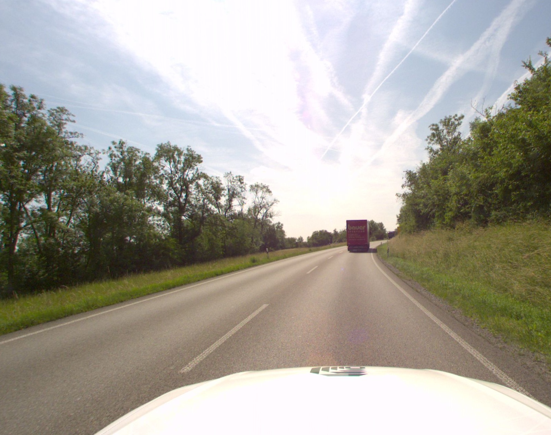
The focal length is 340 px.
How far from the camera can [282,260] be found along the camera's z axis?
27.3m

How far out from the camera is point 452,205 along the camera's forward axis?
2015 cm

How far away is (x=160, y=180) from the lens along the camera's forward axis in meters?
52.5

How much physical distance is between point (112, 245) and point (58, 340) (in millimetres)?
38019

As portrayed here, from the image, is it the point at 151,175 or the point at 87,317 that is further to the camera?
the point at 151,175

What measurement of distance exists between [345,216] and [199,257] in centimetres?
3232

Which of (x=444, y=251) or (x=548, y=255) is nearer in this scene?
(x=548, y=255)

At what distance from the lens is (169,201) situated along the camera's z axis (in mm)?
61512

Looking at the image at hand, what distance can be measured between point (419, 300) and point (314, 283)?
454 centimetres

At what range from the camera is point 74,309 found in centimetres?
865

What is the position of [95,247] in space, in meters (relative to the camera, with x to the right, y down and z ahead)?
(-16.91, 3.03, 35.95)

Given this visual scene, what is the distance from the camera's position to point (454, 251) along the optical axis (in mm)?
14398

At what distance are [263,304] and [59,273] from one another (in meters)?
30.6

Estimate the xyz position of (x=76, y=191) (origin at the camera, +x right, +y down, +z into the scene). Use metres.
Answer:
(-16.93, -2.14, 33.27)

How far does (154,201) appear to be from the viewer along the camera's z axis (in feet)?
161

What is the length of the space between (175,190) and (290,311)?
58.9m

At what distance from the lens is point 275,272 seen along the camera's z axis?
56.1 feet

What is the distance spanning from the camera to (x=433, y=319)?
19.0 ft

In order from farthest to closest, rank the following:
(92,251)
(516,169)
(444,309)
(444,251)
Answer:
(92,251), (444,251), (516,169), (444,309)

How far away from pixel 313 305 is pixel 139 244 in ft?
135

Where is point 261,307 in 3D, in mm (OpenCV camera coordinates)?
(-278, 2053, 7810)

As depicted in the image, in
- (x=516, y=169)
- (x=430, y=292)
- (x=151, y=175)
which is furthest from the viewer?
(x=151, y=175)
